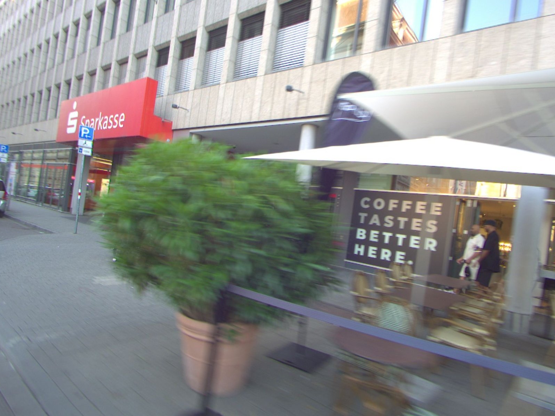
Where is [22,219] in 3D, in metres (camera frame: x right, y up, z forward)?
(-10.50, -0.47, 14.52)

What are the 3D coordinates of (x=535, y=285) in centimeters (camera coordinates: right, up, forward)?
(441, -127, 564)

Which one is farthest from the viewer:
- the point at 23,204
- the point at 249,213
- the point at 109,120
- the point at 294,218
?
the point at 23,204

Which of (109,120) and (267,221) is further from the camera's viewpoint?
(109,120)

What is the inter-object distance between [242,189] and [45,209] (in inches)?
877

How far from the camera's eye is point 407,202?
10.2 metres

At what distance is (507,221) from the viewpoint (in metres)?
21.5

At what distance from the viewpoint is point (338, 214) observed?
2.56m

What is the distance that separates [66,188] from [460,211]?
64.3 feet

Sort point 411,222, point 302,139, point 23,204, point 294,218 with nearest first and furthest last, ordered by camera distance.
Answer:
1. point 294,218
2. point 302,139
3. point 411,222
4. point 23,204

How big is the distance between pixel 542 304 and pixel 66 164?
74.2 feet

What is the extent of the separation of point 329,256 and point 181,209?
3.79ft

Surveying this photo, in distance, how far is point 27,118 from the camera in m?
25.7

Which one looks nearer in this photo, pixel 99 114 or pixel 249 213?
pixel 249 213

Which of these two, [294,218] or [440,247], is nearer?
[294,218]

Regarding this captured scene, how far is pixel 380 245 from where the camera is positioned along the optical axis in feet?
34.7

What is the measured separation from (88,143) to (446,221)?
11.5 meters

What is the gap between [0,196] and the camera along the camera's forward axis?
14.5 metres

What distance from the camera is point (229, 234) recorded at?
2250mm

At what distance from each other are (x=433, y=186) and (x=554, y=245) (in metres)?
10.2

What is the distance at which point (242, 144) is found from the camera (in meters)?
13.0

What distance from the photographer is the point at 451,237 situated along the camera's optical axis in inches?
359

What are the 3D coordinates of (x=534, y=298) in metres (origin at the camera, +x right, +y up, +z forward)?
(4.39, -1.50, 5.65)
